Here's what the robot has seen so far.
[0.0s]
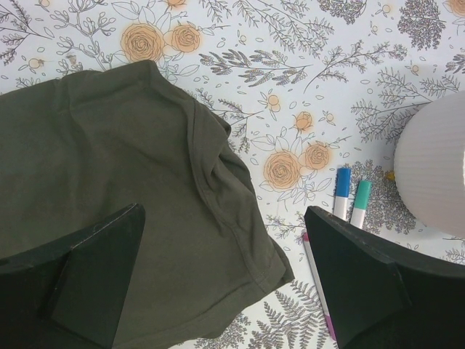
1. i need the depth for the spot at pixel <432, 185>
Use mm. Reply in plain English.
The scene depth at the spot at pixel <432, 185> is 245 millimeters.
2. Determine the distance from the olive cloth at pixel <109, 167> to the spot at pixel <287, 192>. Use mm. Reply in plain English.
Measured point to point, the olive cloth at pixel <109, 167> and the spot at pixel <287, 192> are 172 millimeters apart.
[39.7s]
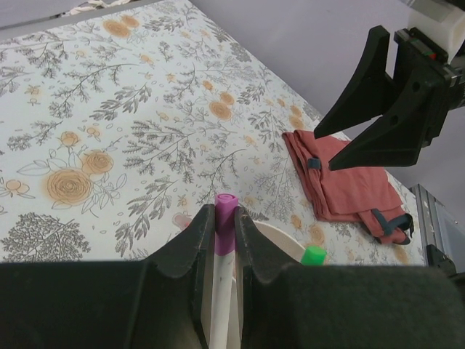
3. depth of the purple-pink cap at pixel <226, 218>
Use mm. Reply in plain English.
The range from the camera to the purple-pink cap at pixel <226, 218> is 143 millimeters.
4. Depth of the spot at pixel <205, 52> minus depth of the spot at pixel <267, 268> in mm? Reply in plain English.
With the spot at pixel <267, 268> set to zero depth, the spot at pixel <205, 52> sits at 459 millimeters.
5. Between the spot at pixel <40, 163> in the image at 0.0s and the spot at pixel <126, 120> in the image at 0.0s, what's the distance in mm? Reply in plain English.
As the crow flies, the spot at pixel <40, 163> in the image at 0.0s to the spot at pixel <126, 120> in the image at 0.0s is 77 millimeters.
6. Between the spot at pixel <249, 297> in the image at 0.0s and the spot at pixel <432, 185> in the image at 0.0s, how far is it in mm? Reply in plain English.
The Euclidean distance from the spot at pixel <432, 185> in the image at 0.0s to the spot at pixel <249, 297> in the image at 0.0s measures 190 millimeters.
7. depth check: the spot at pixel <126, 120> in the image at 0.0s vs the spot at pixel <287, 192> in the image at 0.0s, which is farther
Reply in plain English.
Of the spot at pixel <126, 120> in the image at 0.0s and the spot at pixel <287, 192> in the image at 0.0s, the one farther from the camera is the spot at pixel <287, 192> in the image at 0.0s.
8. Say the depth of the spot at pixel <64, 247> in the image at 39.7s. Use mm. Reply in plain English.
The spot at pixel <64, 247> in the image at 39.7s is at a depth of 241 millimeters.
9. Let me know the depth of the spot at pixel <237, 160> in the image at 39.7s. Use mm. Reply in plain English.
From where the picture was taken, the spot at pixel <237, 160> in the image at 39.7s is about 414 millimeters away.
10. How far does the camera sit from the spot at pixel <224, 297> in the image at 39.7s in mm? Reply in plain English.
The depth of the spot at pixel <224, 297> in the image at 39.7s is 155 millimeters.
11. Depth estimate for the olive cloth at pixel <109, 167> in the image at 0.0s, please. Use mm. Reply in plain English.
The scene depth at the olive cloth at pixel <109, 167> in the image at 0.0s is 234 millimeters.
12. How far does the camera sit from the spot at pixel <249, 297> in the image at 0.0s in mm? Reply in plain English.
The spot at pixel <249, 297> in the image at 0.0s appears at a camera distance of 261 millimeters.
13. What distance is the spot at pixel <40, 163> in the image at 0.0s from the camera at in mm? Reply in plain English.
The z-distance from the camera to the spot at pixel <40, 163> in the image at 0.0s is 228 millimeters.
